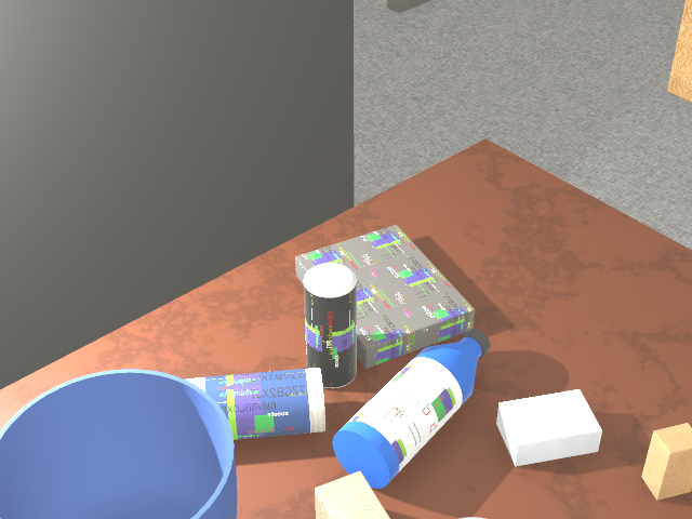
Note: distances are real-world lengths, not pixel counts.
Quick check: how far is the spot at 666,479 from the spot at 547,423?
About 121 millimeters.

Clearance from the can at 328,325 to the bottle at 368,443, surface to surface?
About 54 millimeters.

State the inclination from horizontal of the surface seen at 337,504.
About 0°.

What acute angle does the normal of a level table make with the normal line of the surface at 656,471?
About 90°.

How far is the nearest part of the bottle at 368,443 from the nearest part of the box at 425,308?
About 34 millimeters.

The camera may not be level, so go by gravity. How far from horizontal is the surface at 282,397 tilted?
About 34°.

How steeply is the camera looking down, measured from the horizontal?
About 39°.

